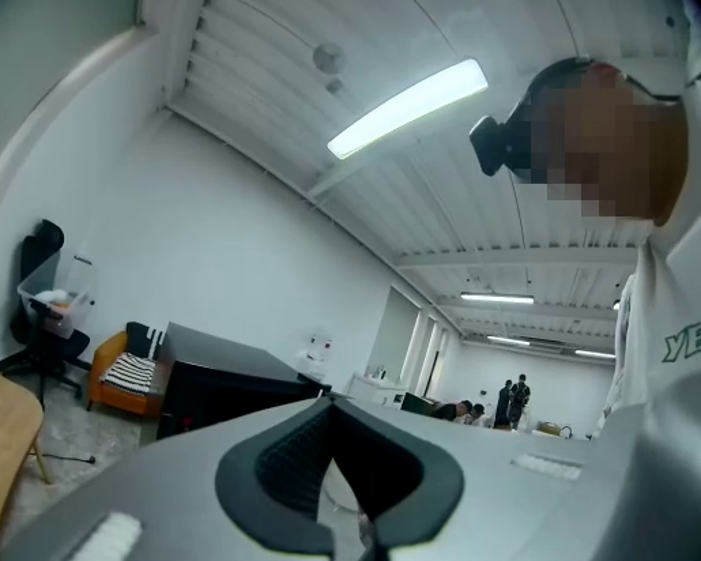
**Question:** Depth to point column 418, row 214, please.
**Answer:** 236 cm

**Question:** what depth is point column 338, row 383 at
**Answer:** 267 cm

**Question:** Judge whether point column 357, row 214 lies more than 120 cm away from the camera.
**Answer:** Yes

